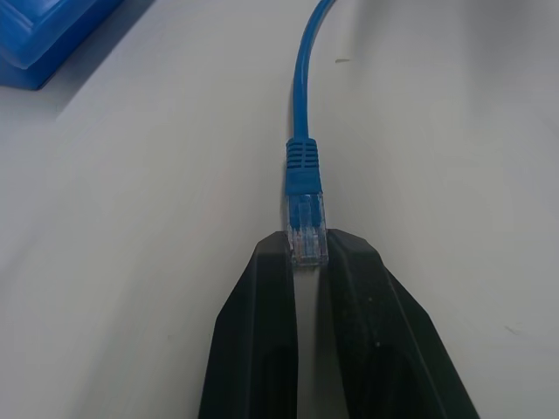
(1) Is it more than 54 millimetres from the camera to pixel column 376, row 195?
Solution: yes
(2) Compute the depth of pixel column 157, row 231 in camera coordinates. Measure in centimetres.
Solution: Around 10.4 centimetres.
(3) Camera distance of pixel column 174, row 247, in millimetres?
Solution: Pixel column 174, row 247 sits about 101 millimetres away.
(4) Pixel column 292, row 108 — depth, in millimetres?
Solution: Its depth is about 124 millimetres.
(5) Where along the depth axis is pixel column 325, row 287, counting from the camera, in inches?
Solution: About 3.7 inches from the camera.
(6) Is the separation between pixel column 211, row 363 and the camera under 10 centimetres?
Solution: yes
